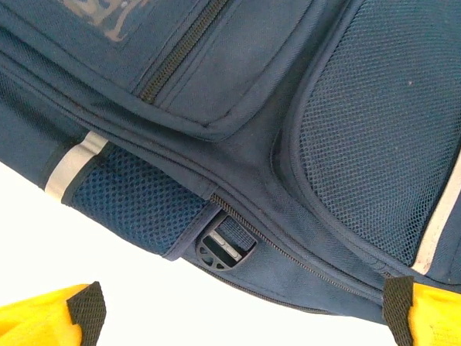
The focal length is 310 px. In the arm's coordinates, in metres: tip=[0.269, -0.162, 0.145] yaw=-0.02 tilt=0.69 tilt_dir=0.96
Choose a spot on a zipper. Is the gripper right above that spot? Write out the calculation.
Zipper: pixel (204, 18)
Where the gripper would land: (217, 283)
Error right in the image ≈ -0.007 m
Error up in the image ≈ 0.103 m
Image right, in the arm's axes = (cos(yaw), sin(yaw)) = (cos(-0.02), sin(-0.02)) = (1.000, -0.020)
Image up, in the arm's axes = (-sin(yaw), cos(yaw)) = (0.020, 1.000)
Move = error right × image right + error up × image up = -0.007 × (1.000, -0.020) + 0.103 × (0.020, 1.000) = (-0.005, 0.103) m
Target = tip + move = (0.269, -0.162) + (-0.005, 0.103) = (0.264, -0.059) m
Length of the move = √((-0.005)² + 0.103²) = 0.103 m
Lined up (within 0.02 m)? 0.103 ≥ 0.02, so no
